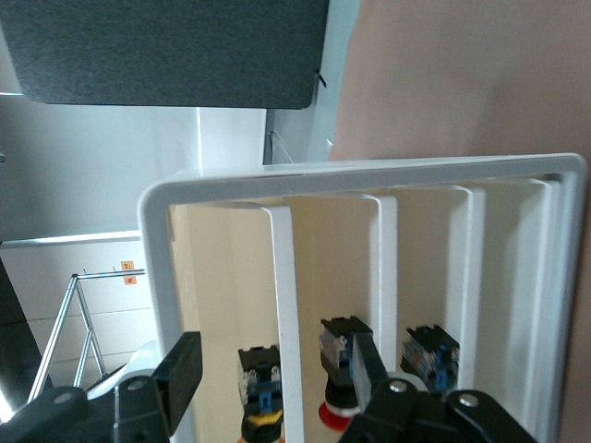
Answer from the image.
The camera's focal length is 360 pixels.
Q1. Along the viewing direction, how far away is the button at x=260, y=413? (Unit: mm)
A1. 244 mm

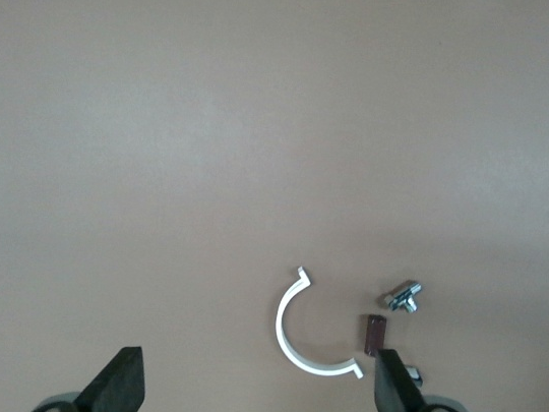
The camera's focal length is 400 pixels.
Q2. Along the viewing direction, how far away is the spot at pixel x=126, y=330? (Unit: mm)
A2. 657 mm

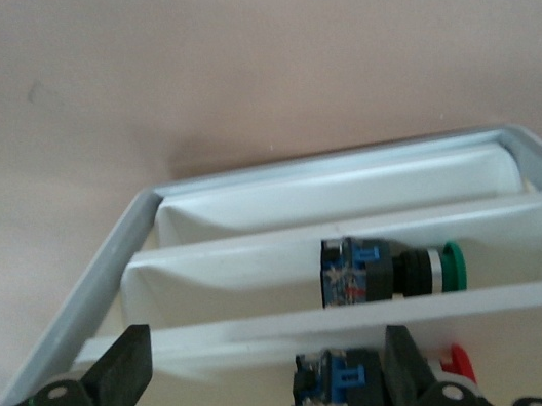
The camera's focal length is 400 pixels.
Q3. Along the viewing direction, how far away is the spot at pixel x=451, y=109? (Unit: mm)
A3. 269 mm

